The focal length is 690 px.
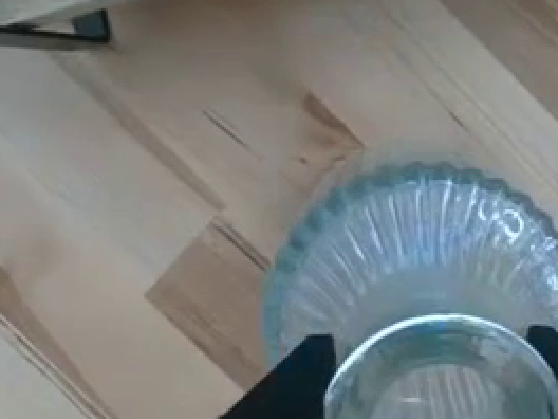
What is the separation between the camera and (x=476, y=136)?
19.7 cm

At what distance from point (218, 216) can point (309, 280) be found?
0.106 meters

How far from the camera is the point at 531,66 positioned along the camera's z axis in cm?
19.0

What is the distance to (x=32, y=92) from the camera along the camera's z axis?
232 mm

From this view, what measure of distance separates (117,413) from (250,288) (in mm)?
70

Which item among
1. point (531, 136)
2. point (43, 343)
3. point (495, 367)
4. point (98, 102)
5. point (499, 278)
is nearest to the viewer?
point (495, 367)

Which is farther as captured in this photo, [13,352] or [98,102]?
[13,352]

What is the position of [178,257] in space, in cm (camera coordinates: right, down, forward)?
(-3.2, 1.6, 22.9)

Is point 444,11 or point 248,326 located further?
point 248,326

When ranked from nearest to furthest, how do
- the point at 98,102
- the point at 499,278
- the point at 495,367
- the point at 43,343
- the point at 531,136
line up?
1. the point at 495,367
2. the point at 499,278
3. the point at 531,136
4. the point at 98,102
5. the point at 43,343

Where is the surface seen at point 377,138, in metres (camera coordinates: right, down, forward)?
(0.030, -0.021, 0.205)

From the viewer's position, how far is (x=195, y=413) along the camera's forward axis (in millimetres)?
238

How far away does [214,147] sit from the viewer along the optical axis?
0.219 meters

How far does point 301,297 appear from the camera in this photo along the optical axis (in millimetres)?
120

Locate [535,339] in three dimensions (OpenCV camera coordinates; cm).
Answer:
(3.8, 1.9, 9.7)

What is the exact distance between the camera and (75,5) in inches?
6.82

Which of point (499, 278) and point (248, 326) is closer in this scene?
point (499, 278)

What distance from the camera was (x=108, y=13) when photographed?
22.0 cm

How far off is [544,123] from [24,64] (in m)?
0.162

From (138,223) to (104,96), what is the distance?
0.041 meters

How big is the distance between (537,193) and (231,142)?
94 mm

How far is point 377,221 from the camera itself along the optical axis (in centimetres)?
11.8
